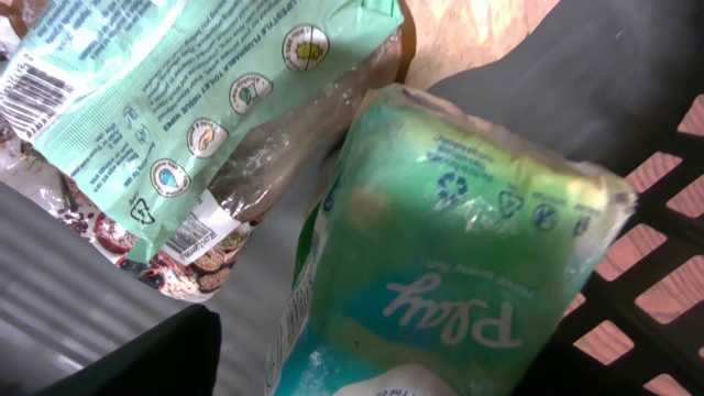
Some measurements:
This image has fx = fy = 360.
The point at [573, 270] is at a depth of 62 millimeters.
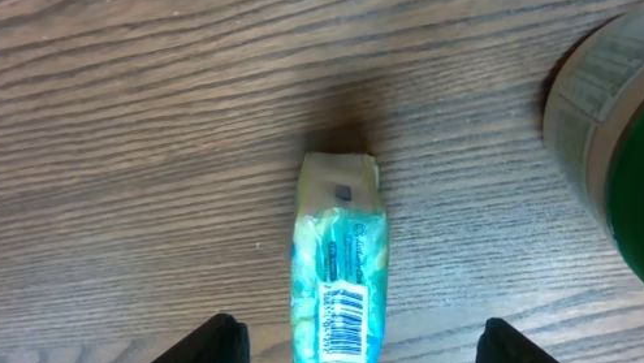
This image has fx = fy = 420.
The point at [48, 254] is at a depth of 221 millimeters.
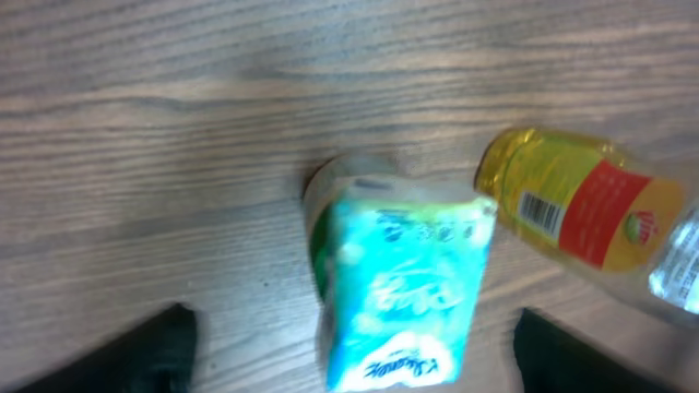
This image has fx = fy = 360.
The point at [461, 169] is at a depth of 227 millimeters.
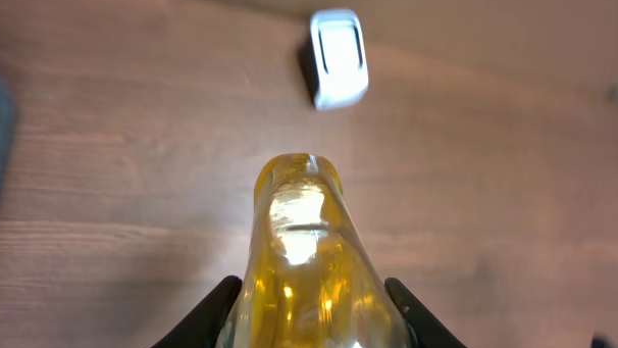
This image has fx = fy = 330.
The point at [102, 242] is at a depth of 425 millimeters.
